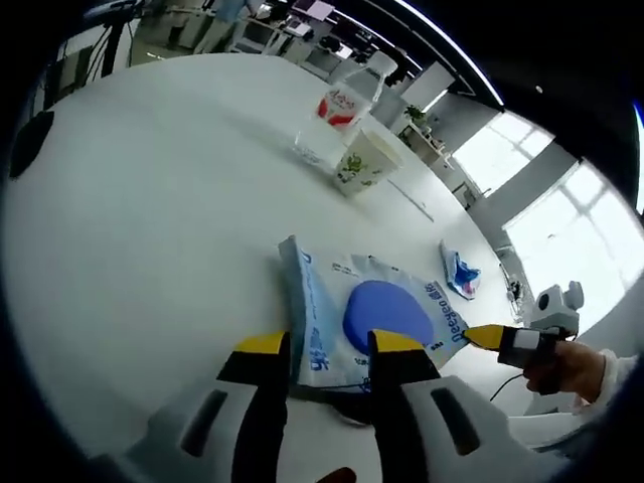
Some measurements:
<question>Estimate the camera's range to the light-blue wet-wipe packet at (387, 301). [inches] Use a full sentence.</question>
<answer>The light-blue wet-wipe packet at (387, 301) has a depth from the camera of 7.2 in.</answer>
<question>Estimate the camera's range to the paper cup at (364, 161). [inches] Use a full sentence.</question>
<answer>The paper cup at (364, 161) has a depth from the camera of 9.5 in.</answer>
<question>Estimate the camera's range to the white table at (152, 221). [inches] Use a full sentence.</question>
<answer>The white table at (152, 221) has a depth from the camera of 4.5 in.</answer>
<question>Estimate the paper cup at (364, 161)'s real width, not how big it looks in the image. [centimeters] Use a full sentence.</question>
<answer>The true width of the paper cup at (364, 161) is 5.6 cm.</answer>
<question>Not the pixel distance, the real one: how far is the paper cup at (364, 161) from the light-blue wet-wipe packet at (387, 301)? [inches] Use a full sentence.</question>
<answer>The segment joining the paper cup at (364, 161) and the light-blue wet-wipe packet at (387, 301) has a length of 6.3 in.</answer>
